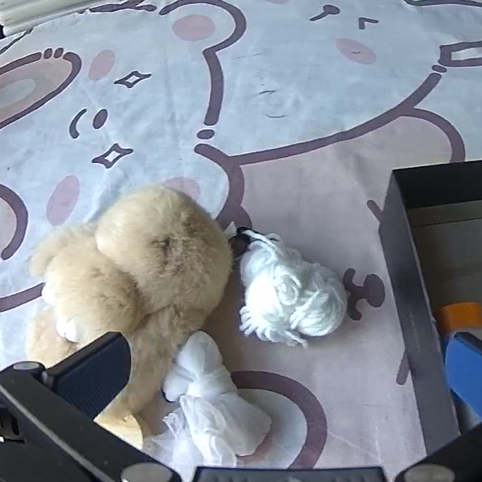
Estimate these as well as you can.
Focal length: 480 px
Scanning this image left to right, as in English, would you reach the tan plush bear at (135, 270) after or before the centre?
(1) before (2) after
(1) before
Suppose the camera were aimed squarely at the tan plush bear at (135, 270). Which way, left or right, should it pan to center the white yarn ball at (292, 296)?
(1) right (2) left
(1) right
